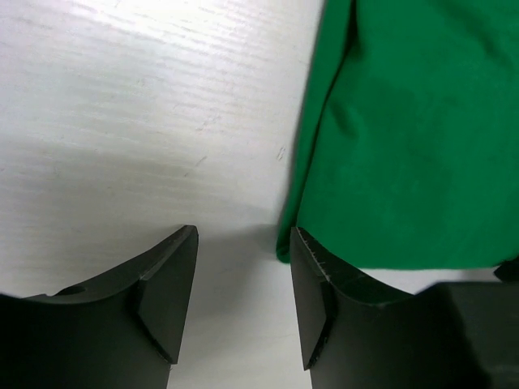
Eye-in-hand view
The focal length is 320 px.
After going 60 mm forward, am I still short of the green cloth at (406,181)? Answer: No.
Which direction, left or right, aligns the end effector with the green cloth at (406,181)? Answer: It's right for the green cloth at (406,181).
